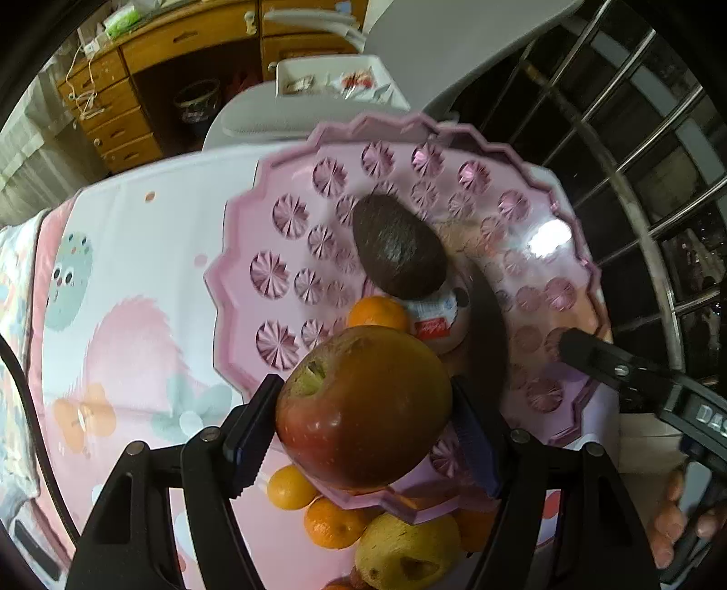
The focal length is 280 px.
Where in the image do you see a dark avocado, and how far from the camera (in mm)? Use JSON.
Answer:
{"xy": [397, 247], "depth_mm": 167}

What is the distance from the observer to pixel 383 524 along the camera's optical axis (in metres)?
0.134

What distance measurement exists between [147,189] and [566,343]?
369 mm

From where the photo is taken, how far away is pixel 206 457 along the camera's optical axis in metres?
0.061

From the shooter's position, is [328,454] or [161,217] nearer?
[328,454]

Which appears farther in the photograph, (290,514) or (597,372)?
(290,514)

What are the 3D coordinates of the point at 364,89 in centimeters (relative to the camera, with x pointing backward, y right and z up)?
(-48.8, 0.6, 49.3)

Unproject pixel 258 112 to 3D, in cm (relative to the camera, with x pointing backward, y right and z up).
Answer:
(-21.7, -10.4, 19.7)

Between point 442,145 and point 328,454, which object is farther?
point 442,145

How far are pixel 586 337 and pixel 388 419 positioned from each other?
105 millimetres

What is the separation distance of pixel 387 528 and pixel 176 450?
130mm

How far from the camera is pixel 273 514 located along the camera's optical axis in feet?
0.509

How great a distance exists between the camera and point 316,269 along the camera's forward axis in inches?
7.29

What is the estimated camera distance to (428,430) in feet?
0.273

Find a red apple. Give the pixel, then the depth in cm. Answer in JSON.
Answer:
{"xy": [363, 408], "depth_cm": 7.5}

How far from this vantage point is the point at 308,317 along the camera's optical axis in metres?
0.173

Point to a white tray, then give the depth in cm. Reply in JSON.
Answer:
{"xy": [336, 71], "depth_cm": 50.4}

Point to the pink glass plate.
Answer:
(282, 181)

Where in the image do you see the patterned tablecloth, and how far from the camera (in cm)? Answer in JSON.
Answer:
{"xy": [136, 253], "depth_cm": 19.1}

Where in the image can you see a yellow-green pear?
[404, 551]

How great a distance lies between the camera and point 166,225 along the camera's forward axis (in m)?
0.202

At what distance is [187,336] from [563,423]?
0.274m

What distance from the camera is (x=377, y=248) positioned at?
0.559 feet
